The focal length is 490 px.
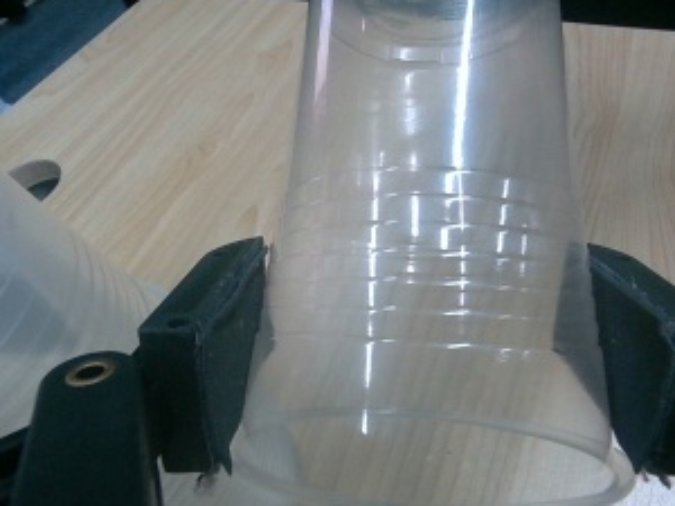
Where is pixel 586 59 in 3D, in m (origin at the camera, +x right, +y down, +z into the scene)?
(0.166, -0.129, 0.314)

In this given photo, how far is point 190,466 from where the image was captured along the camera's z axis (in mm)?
75

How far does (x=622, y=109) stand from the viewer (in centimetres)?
28.1

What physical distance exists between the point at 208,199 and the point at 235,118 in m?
0.07

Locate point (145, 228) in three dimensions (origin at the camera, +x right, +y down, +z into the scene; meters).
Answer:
(-0.111, -0.014, 0.289)

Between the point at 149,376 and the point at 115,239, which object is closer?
the point at 149,376

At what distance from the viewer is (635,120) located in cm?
27.3

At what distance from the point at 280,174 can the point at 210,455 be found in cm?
23.6

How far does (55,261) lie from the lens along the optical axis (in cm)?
9.0

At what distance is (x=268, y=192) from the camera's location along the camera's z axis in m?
0.29

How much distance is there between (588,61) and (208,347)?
13.18 inches

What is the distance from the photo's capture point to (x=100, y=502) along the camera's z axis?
4.9cm

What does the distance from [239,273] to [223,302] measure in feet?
0.03

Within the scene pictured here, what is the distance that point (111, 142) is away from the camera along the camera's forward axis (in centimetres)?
34.6

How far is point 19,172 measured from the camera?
1.144 feet

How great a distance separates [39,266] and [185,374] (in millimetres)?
36

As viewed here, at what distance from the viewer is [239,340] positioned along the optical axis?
0.09 meters

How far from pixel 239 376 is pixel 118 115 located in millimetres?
337

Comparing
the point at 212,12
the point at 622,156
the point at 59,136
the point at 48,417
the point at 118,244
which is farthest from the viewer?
the point at 212,12

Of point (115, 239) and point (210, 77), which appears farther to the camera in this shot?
point (210, 77)

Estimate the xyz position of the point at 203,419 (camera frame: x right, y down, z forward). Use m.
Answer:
(-0.019, 0.024, 0.072)

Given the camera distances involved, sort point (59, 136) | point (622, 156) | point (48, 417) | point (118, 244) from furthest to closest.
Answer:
point (59, 136) → point (118, 244) → point (622, 156) → point (48, 417)

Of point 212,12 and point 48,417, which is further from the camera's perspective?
point 212,12
